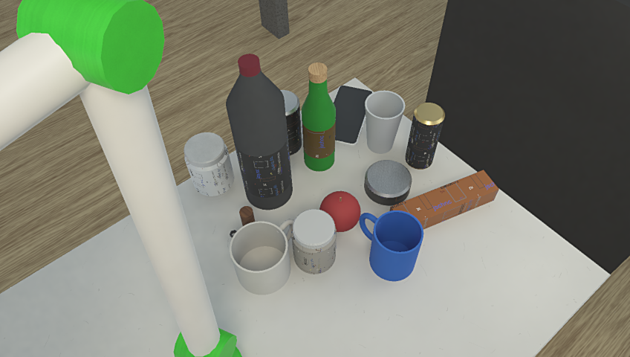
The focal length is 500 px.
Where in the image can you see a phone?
(350, 114)

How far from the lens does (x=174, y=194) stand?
1.362 ft

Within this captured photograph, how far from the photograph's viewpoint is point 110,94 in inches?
12.43

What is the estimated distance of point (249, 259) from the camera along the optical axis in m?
0.858

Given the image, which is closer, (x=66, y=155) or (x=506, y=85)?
(x=506, y=85)

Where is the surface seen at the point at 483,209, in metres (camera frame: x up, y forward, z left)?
(-0.056, 0.913, -0.304)

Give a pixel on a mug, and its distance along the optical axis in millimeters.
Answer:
(261, 255), 861 millimeters

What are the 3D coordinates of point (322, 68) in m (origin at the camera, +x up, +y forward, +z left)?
(0.174, 0.801, -0.011)

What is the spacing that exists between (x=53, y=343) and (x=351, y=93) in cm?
71.7

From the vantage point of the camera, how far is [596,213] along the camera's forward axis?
46.73 inches

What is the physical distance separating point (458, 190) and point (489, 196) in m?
0.058

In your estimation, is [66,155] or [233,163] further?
[66,155]

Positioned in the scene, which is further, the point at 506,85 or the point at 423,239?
the point at 506,85

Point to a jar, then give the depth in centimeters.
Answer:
(313, 241), 76.6 centimeters

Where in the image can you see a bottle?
(260, 135)

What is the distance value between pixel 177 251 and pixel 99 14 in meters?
0.240

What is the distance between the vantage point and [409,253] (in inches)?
29.98

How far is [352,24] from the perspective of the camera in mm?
2336

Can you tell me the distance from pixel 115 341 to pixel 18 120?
23.08 inches

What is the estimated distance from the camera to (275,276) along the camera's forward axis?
78.5 cm

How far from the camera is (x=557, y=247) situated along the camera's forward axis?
0.865 meters
